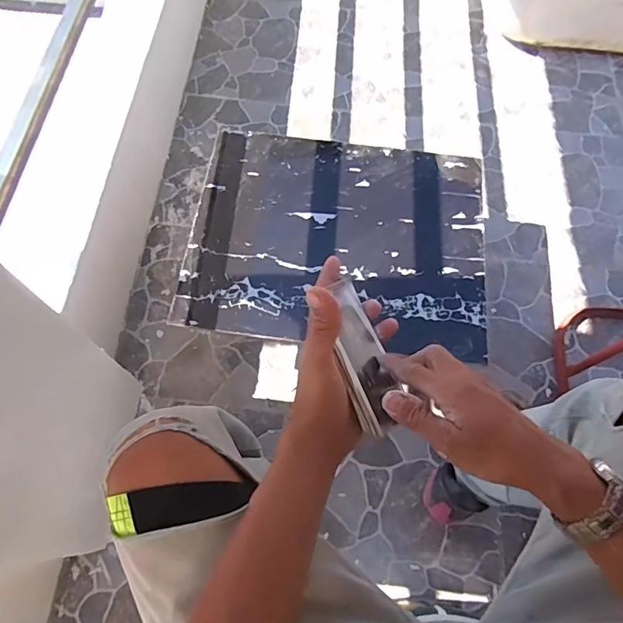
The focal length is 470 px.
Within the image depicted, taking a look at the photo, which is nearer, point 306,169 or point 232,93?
point 306,169

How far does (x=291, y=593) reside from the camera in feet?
1.10

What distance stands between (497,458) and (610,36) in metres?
1.35

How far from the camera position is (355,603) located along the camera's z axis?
0.42m

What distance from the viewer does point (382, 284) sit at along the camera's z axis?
0.81 meters

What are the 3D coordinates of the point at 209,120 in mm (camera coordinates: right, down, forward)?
(-254, -473, 1163)

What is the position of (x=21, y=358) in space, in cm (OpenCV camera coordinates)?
(-34.5, 5.6, 55.8)

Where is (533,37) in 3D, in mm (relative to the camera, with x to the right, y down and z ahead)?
(572, -706, 1206)

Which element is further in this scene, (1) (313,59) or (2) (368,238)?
(1) (313,59)

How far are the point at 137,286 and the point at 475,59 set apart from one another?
1.05 meters

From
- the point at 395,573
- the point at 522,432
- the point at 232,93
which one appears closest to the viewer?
the point at 522,432

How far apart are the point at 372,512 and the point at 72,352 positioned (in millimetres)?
567

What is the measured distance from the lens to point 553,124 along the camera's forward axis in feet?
3.84

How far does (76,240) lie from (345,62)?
0.88 metres

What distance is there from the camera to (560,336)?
37.77 inches

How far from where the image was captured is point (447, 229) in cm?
85.0

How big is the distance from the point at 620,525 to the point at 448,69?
47.91 inches

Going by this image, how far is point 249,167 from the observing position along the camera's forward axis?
89.5 cm

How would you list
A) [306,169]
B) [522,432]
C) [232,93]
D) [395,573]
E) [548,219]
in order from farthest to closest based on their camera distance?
[232,93] → [548,219] → [306,169] → [395,573] → [522,432]

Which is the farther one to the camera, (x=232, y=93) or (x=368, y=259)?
(x=232, y=93)

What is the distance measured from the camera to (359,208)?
863 millimetres

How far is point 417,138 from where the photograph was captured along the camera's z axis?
1.17 meters

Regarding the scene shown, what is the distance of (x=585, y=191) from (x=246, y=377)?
89.1 cm
